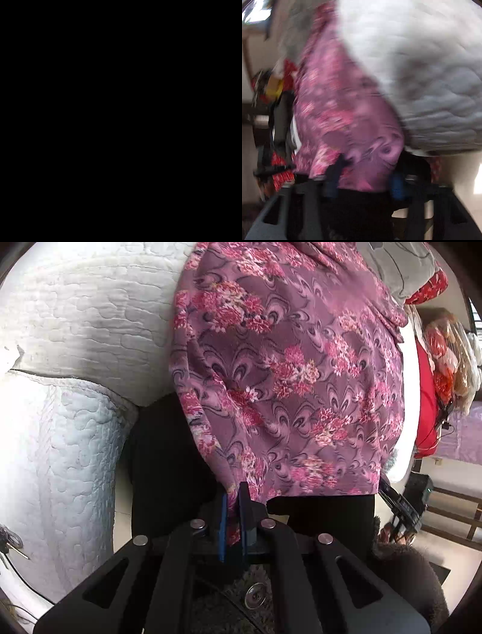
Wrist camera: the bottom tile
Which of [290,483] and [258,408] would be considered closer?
[258,408]

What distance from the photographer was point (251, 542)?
6.7cm

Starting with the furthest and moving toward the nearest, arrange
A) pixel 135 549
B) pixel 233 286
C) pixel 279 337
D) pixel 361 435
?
pixel 361 435
pixel 279 337
pixel 233 286
pixel 135 549

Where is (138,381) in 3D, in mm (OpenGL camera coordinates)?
(-91, 54, -154)

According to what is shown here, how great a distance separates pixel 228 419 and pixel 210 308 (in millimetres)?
92

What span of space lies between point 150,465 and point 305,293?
0.215 metres

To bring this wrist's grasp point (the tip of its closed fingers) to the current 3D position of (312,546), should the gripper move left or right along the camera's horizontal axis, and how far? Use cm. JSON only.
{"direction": "right", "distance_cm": 3.3}

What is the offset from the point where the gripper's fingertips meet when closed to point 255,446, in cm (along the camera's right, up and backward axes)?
(1.9, 2.8, -3.1)

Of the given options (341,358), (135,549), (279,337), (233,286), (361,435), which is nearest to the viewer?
(135,549)

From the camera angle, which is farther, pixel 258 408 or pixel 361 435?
pixel 361 435

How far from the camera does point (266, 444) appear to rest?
167 millimetres

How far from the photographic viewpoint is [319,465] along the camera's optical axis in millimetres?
191

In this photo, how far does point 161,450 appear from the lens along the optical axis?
0.145 metres

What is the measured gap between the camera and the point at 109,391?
0.164 m

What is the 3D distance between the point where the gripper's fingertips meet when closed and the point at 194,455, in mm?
42

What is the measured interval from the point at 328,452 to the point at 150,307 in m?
0.230

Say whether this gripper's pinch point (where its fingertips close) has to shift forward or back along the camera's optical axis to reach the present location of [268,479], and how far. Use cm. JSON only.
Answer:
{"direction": "forward", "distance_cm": 4.4}

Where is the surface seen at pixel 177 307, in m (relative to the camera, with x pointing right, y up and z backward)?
(-0.045, 0.104, -0.114)

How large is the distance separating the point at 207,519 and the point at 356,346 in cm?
23.8

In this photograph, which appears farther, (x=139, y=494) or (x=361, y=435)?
(x=361, y=435)

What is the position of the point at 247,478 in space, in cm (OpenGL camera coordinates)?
(1.1, -3.1, -14.7)

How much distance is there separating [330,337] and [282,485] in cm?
16.4

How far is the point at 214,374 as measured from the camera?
0.141 metres

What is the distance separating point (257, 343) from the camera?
0.135m

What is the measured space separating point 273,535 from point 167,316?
6.53 inches

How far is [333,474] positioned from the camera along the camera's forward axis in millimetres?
196

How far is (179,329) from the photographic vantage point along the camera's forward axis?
0.119m
